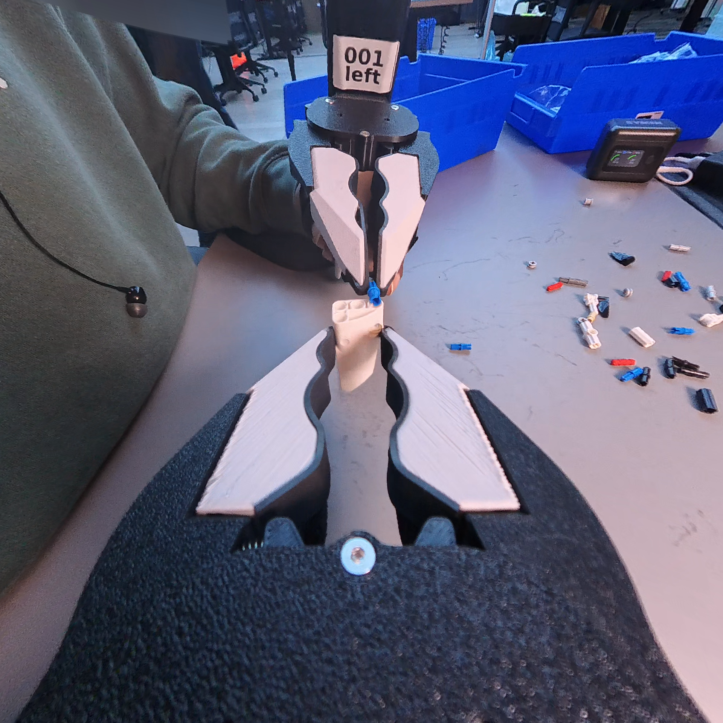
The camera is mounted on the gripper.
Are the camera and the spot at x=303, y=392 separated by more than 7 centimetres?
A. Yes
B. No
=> A
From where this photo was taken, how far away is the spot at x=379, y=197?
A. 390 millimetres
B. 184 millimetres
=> B
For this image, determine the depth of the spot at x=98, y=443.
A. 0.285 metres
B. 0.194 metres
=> B
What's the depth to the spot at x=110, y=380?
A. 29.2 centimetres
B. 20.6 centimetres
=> B
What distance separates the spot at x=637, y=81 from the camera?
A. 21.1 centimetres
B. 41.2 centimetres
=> B
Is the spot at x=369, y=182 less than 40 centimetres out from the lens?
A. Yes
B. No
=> A
